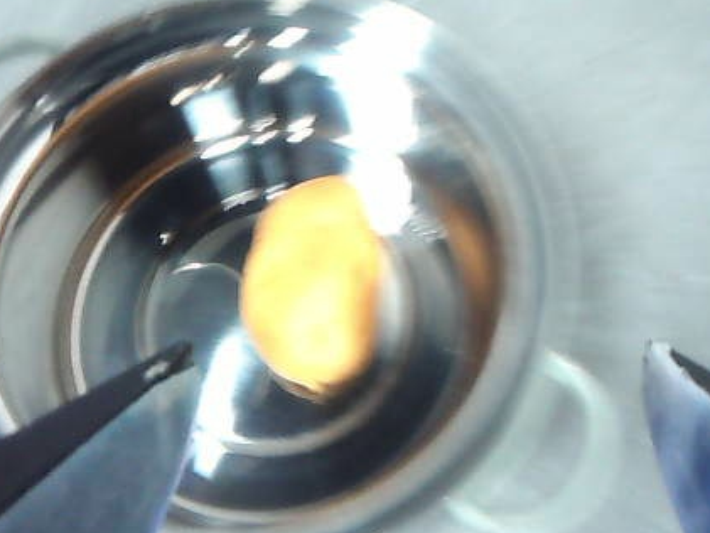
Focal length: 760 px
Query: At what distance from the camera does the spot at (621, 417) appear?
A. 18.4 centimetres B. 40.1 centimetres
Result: B. 40.1 centimetres
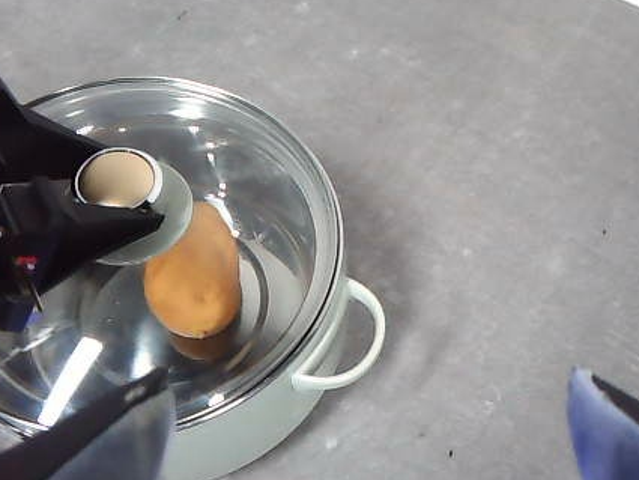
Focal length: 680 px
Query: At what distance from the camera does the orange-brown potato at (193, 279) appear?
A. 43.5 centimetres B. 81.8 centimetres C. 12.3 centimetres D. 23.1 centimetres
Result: A. 43.5 centimetres
